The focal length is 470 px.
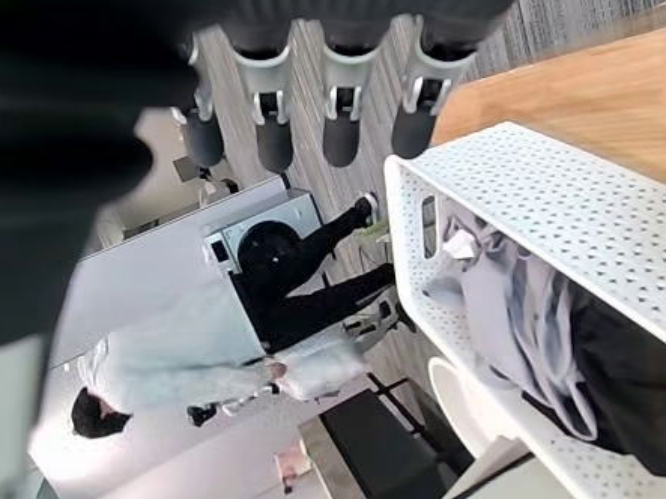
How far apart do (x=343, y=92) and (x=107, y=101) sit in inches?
4.42

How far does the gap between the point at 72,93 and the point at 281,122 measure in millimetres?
133

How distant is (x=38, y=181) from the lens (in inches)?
2.10

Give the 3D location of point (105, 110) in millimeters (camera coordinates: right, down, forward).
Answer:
(-28, -17, 55)

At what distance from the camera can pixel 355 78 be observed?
148 millimetres

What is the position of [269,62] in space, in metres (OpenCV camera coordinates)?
(-0.019, -0.056, 0.139)

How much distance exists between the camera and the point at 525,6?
103.8 cm

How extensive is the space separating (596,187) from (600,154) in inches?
2.13

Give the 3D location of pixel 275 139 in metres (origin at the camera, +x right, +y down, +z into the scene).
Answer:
(-0.023, -0.044, 0.187)

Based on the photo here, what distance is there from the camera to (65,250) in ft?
0.22

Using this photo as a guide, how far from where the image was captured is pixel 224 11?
0.205ft

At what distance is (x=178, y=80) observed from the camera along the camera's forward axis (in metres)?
0.06

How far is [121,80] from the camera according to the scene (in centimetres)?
5.4

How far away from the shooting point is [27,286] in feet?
0.21

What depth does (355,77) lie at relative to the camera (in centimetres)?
14.7
